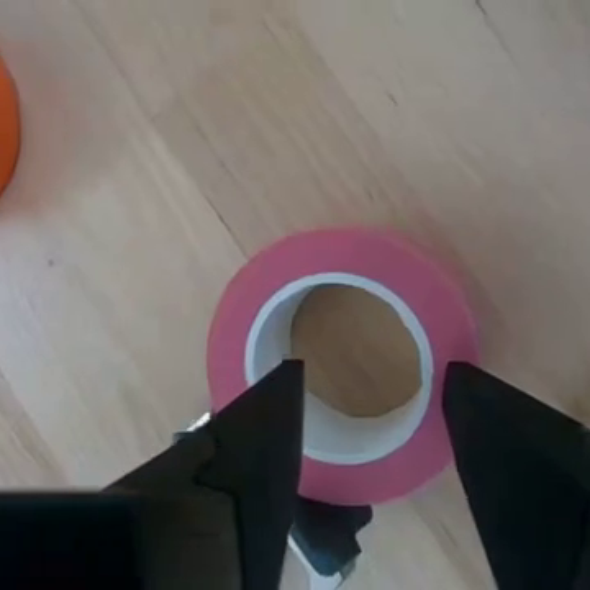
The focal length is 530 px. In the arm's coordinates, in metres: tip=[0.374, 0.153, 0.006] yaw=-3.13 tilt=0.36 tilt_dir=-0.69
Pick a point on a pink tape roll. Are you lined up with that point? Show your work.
Pink tape roll: pixel (376, 456)
Going straight down, the gripper lands at: (395, 364)
Error right in the image ≈ -0.001 m
Error up in the image ≈ -0.015 m
Image right, in the arm's axes = (cos(yaw), sin(yaw)) = (cos(-3.13), sin(-3.13)) = (-1.000, -0.012)
Image up, in the arm's axes = (-sin(yaw), cos(yaw)) = (0.012, -1.000)
Move = error right * image right + error up * image up = -0.001 * (-1.000, -0.012) + (-0.015) * (0.012, -1.000) = (0.001, 0.015) m
Target = tip + move = (0.374, 0.153) + (0.001, 0.015) = (0.375, 0.168) m
Distance to move = sqrt(0.001^2 + 0.015^2) = 0.015 m
Lined up (within 0.02 m)? 0.015 < 0.02, so yes
